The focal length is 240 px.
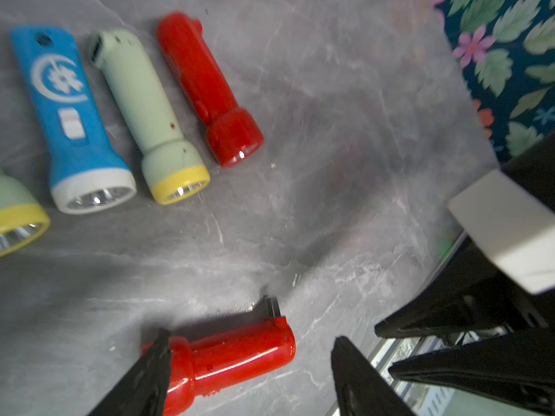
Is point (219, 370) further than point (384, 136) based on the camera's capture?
No

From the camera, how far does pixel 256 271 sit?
0.229 m

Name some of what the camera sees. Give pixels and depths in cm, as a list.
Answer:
- small dark plug (272, 307): 22.7 cm
- flashlight (240, 354): 17.8 cm

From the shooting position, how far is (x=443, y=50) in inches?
18.39

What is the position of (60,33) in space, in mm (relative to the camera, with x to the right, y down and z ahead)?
(-146, -111, 152)

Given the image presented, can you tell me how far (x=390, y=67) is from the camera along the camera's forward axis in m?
0.380

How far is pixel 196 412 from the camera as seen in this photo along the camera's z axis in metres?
0.188

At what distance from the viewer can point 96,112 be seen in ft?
0.511

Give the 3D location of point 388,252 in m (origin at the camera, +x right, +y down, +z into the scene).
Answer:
(0.140, 0.054, 0.321)

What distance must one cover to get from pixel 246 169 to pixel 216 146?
1.87 inches

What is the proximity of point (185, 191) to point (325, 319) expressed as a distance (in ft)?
0.616

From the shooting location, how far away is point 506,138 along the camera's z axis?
0.529 m

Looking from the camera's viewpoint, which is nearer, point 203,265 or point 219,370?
point 219,370

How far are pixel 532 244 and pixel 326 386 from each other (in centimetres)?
23.0

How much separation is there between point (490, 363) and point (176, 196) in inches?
8.16

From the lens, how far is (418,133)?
39.1 centimetres

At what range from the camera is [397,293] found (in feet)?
1.041

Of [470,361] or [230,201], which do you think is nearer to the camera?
[470,361]
